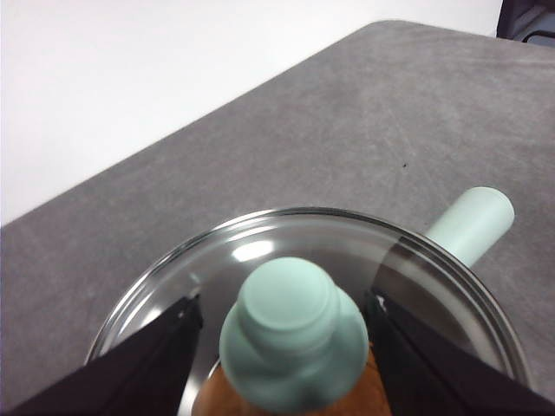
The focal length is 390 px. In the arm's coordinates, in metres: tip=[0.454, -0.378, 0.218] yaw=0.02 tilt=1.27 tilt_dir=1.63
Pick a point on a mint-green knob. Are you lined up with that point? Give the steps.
Mint-green knob: pixel (291, 334)
Spot straight below the gripper: (287, 303)
Error right in the image ≈ 0.002 m
Error up in the image ≈ -0.014 m
Image right, in the arm's axes = (cos(yaw), sin(yaw)) = (cos(0.02), sin(0.02)) = (1.000, 0.020)
Image up, in the arm's axes = (-sin(yaw), cos(yaw)) = (-0.020, 1.000)
Move = error right * image right + error up * image up = 0.002 * (1.000, 0.020) + (-0.014) * (-0.020, 1.000) = (0.002, -0.014) m
Target = tip + move = (0.454, -0.378) + (0.002, -0.014) = (0.456, -0.392) m
Length of the move = sqrt(0.002^2 + (-0.014)^2) = 0.014 m
Lined up (within 0.02 m)? 0.014 < 0.02, so yes
